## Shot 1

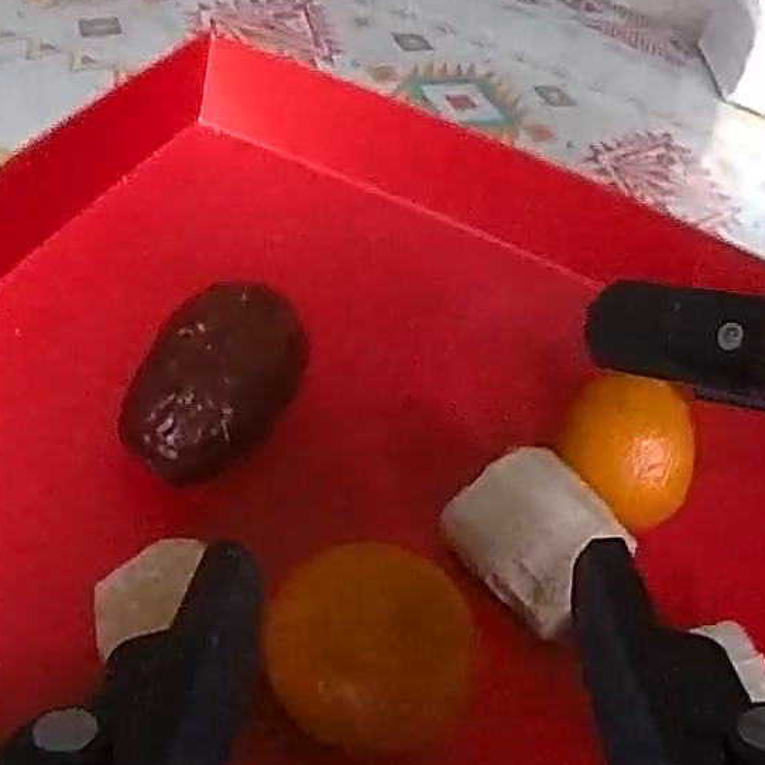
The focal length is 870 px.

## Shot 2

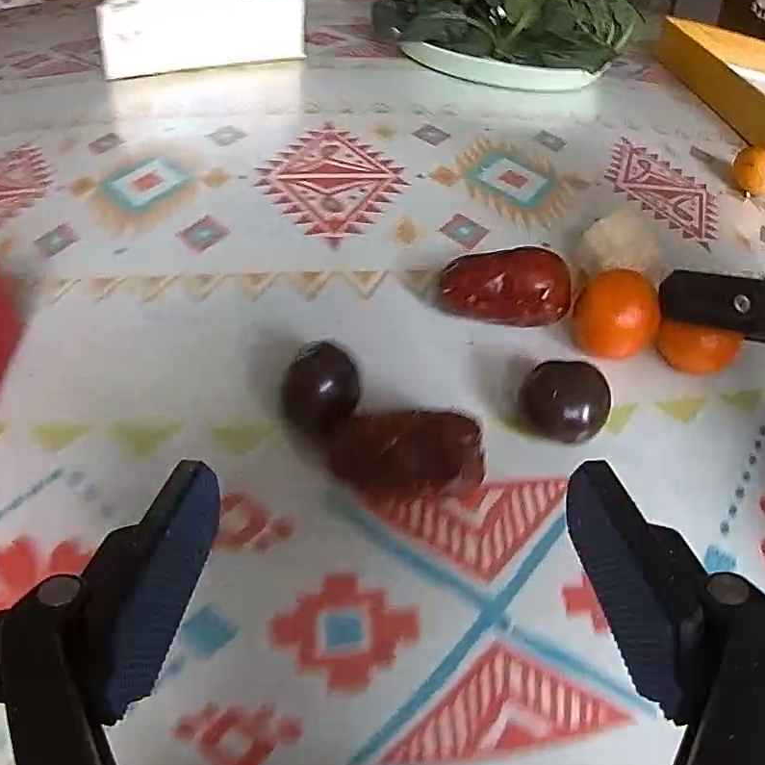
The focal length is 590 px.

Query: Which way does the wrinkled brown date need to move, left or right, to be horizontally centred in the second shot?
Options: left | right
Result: left
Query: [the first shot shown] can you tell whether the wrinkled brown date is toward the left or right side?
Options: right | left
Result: left
